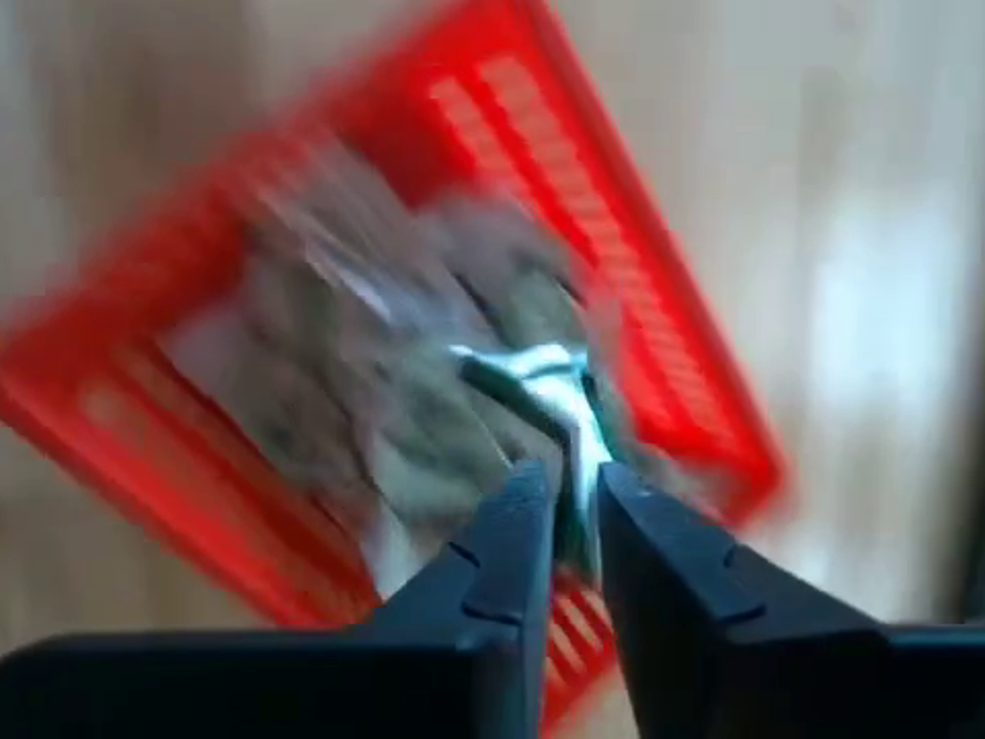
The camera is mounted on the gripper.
- The red basket at (470, 109) sideways from the fingers: how far? Give it in centimetres. Answer in a sentence.
- It's 2.2 cm to the left.
- By how much should the gripper move forward to bring its tips level with the red basket at (470, 109)? Give it in centimetres. Answer in a sentence.
- That'd be 8.7 cm.
- Self-check: in my camera frame, up or down to aim at the red basket at (470, 109)? Tell me briefly.
- Needs to go up.
